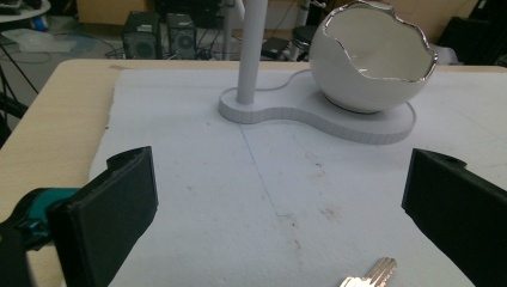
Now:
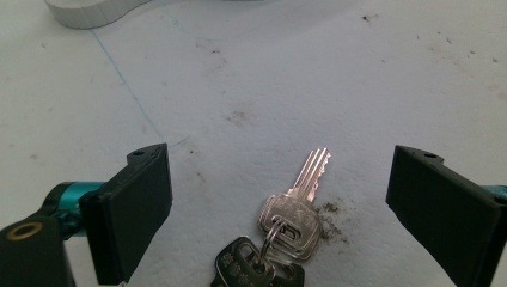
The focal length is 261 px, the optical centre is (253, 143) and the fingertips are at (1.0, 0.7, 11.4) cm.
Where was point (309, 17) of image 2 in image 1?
[387, 163]
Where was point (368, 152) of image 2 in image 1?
[428, 276]
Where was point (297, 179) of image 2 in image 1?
[368, 274]
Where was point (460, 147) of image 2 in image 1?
out of view
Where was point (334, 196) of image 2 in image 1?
out of view
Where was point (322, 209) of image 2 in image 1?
out of view
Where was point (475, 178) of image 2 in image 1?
out of view
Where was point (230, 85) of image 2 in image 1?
[325, 190]
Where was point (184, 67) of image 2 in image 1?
[295, 167]
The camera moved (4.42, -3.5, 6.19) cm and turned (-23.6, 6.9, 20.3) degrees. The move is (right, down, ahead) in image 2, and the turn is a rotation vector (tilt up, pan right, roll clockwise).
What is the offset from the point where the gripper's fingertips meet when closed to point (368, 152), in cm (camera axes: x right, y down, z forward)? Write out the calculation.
Same point in image 1: (428, 276)
Lens distortion: small
With the camera's turn undone = (428, 276) rotated by (23.6, -6.9, -20.3) degrees = (389, 103)
Parallax in y = 103 - 152 = -49 px
Pixels from centre = 103 - 143 = -40 px
Depth = (focal length * move down - pixels from centre * move ahead) / parallax = (261 * (-3.5) - (-40) * 6.19) / (-49) = (-913.5 - (-247.6)) / (-49) = -665.9 / (-49) = 13.6 cm
Right of the camera = (x - centre x) * depth / focal length = (368 - 253) * 13.6 / 261 = 6.0 cm
Down from the camera = (y - centre y) * depth / focal length = (152 - 143) * 13.6 / 261 = 0.5 cm
From the fingertips = (right, down, depth) - fingertips = (6.0, 0.5, 13.6) - (1.0, 0.7, 11.4) = (5.0, -0.2, 2.2) cm
Between the fingers? no
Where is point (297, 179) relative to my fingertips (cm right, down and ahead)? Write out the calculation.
Same point in image 1: (368, 274)
Lens distortion: small
With the camera's turn undone = (368, 274) rotated by (23.6, -6.9, -20.3) degrees = (341, 120)
Parallax in y = 120 - 179 = -59 px
Pixels from centre = 120 - 143 = -23 px
Depth = (focal length * move down - pixels from centre * move ahead) / parallax = (261 * (-3.5) - (-23) * 6.19) / (-59) = (-913.5 - (-142.37)) / (-59) = -771.13 / (-59) = 13.1 cm
Right of the camera = (x - centre x) * depth / focal length = (297 - 253) * 13.1 / 261 = 2.2 cm
Down from the camera = (y - centre y) * depth / focal length = (179 - 143) * 13.1 / 261 = 1.8 cm
From the fingertips = (right, down, depth) - fingertips = (2.2, 1.8, 13.1) - (1.0, 0.7, 11.4) = (1.2, 1.1, 1.7) cm
Between the fingers? maybe
